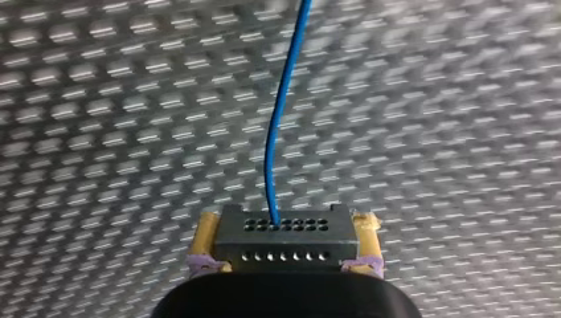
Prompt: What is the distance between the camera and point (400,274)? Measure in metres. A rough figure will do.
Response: 0.29 metres

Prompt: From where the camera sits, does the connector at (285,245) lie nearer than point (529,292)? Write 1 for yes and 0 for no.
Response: 1

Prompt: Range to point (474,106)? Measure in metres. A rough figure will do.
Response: 0.22 metres

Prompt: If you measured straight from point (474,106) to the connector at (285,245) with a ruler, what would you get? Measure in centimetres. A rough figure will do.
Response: 16 centimetres

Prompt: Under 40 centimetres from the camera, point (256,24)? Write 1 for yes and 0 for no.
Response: 1

